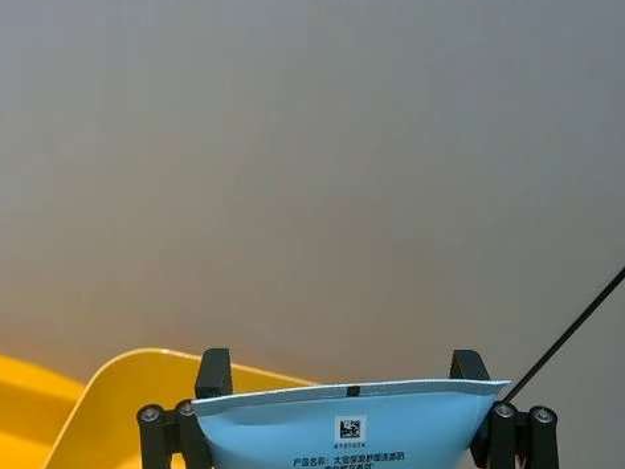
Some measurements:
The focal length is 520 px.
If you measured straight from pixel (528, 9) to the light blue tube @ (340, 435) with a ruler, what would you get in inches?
The direct distance between pixel (528, 9) and the light blue tube @ (340, 435) works out to 6 in.
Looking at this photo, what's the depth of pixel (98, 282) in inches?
Pixel (98, 282) is at a depth of 11 in.
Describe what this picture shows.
A black two-fingered gripper holds a light blue tube with Chinese text and a small square code on it, with yellow plastic bins and a plain grey surface behind.
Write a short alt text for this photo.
Gripper holding a light blue tube near yellow bins
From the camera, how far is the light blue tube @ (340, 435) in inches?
The light blue tube @ (340, 435) lies at roughly 5 in from the camera.
